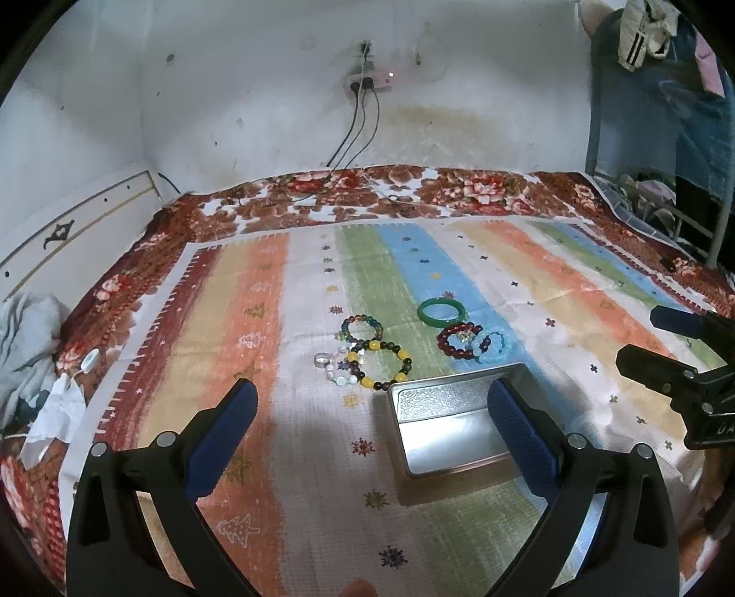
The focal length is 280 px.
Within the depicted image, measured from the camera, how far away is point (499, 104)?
3.073ft

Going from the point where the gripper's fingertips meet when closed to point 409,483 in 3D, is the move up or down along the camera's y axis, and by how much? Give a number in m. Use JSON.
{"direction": "down", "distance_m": 0.097}

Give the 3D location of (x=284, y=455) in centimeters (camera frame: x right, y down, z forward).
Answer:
(-8.7, 15.1, 24.1)

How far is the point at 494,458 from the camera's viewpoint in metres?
0.178

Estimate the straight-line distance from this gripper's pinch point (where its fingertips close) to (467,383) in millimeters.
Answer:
166

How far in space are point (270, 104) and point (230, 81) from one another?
0.223m

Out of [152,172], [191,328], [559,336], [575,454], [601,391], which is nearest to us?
[575,454]

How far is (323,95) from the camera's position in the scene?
0.875m

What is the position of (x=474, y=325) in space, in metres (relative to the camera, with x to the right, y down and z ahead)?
(0.154, 0.034, 0.407)

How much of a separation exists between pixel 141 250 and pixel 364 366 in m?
0.816

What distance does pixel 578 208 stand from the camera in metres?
0.951

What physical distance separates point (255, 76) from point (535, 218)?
120.9 centimetres

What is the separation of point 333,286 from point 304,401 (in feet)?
0.808

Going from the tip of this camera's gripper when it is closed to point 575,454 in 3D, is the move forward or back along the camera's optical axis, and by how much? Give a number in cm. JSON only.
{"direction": "back", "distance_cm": 7.6}

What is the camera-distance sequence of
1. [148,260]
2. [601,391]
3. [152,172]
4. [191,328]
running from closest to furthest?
[601,391] → [191,328] → [148,260] → [152,172]

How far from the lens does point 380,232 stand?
2.303 feet

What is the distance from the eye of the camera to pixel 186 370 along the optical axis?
1.080 ft

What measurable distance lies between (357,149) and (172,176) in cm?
84.4

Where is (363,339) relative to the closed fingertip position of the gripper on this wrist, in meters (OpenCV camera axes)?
(-0.013, 0.017, 0.263)

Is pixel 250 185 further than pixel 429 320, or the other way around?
pixel 250 185

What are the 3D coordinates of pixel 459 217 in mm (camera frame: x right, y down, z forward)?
(269, -262, 816)

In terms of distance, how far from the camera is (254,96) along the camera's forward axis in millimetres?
831

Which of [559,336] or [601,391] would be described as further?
[559,336]

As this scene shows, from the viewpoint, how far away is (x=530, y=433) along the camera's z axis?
7.2 centimetres

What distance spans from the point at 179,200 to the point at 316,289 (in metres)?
0.890

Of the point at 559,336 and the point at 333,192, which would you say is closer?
the point at 559,336

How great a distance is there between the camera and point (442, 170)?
1.006m
